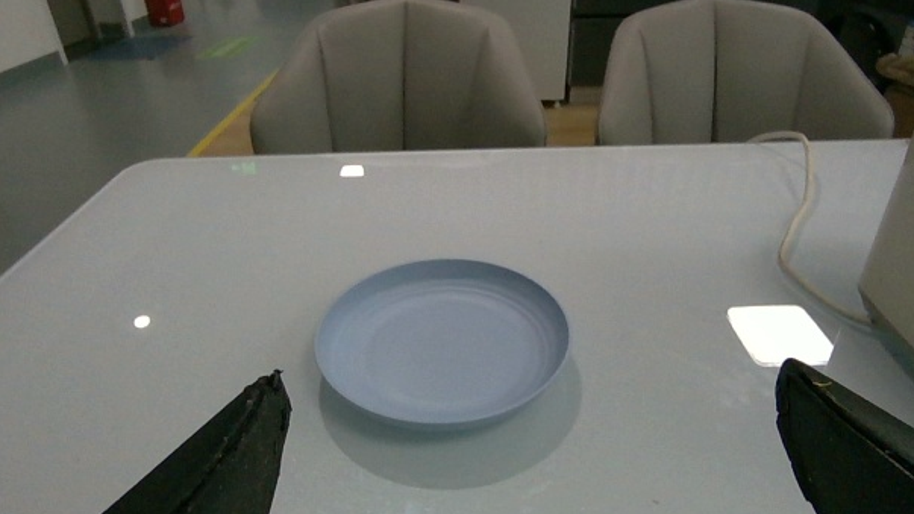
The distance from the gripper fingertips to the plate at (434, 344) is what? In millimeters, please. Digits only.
396
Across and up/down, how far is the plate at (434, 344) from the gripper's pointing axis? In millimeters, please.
29 left / 250 down
